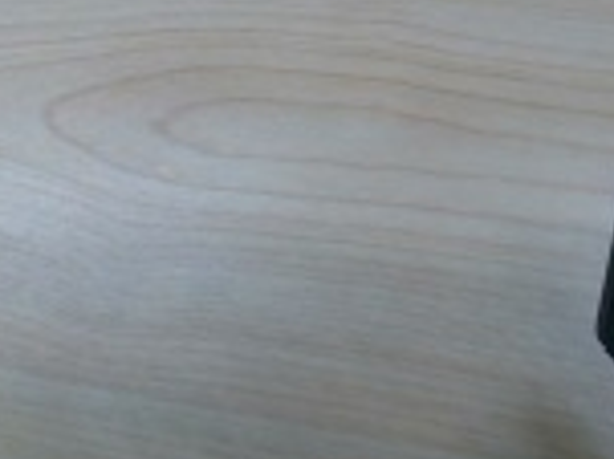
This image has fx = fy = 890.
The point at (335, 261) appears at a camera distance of 13.2 centimetres.
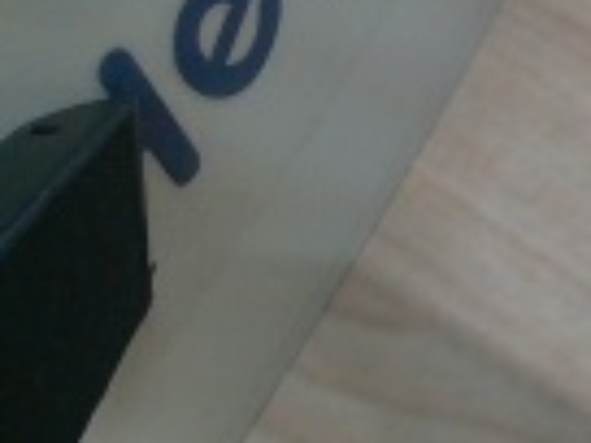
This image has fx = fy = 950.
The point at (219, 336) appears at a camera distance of 12.4 centimetres.
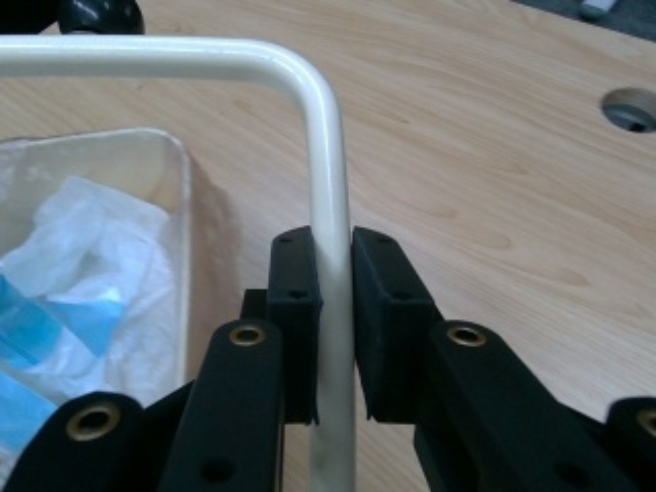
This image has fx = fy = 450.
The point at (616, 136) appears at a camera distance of 35.9 centimetres.
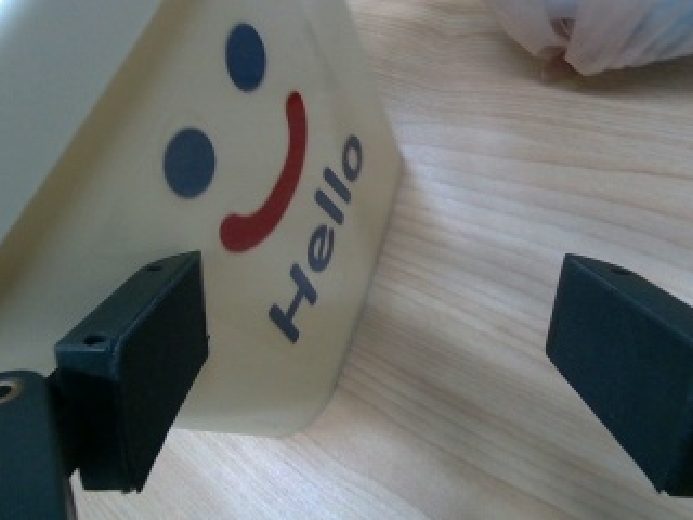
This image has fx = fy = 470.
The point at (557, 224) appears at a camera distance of 17.2 centimetres.
